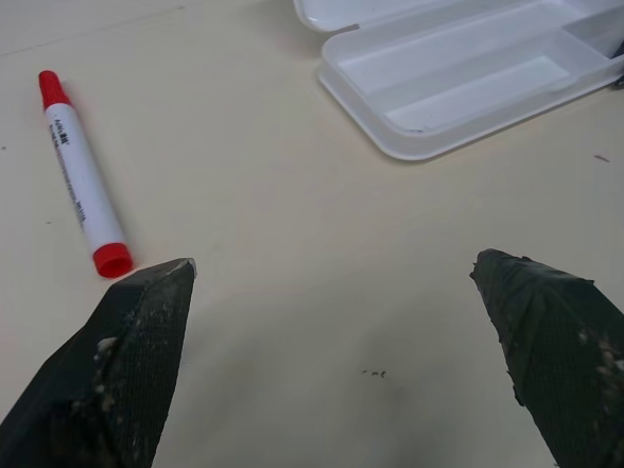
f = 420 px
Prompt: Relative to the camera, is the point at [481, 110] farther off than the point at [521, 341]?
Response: Yes.

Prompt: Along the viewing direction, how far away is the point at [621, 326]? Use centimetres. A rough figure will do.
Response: About 7cm.

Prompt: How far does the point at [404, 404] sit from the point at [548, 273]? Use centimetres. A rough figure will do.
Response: About 7cm.

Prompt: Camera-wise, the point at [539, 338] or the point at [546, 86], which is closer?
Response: The point at [539, 338].

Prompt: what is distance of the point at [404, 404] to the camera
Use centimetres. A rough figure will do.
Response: About 13cm.

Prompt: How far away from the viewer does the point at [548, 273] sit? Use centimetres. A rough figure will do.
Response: About 8cm.

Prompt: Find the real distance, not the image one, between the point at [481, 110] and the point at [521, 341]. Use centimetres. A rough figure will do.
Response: About 15cm.

